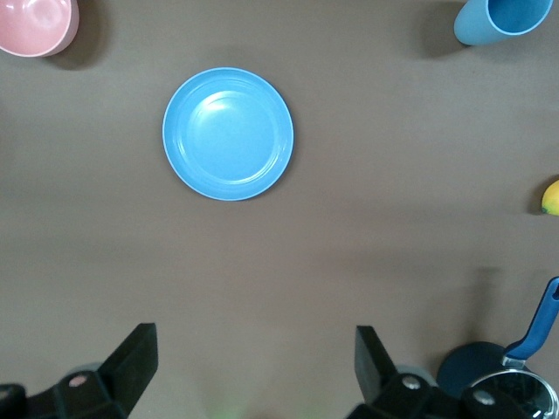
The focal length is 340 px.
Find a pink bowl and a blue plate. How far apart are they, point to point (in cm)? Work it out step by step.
Pink bowl: at (37, 28), depth ≈ 48.9 cm
Blue plate: at (228, 126), depth ≈ 52.5 cm
Offset across the image ≈ 30.4 cm
Depth offset = 52.5 - 48.9 = 3.6 cm
Straight-line distance = sqrt(offset across the image^2 + depth offset^2) = sqrt(30.4^2 + 3.6^2) = 30.6 cm
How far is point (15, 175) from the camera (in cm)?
55.0
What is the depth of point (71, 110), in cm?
52.5
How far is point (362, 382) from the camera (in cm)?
13.3
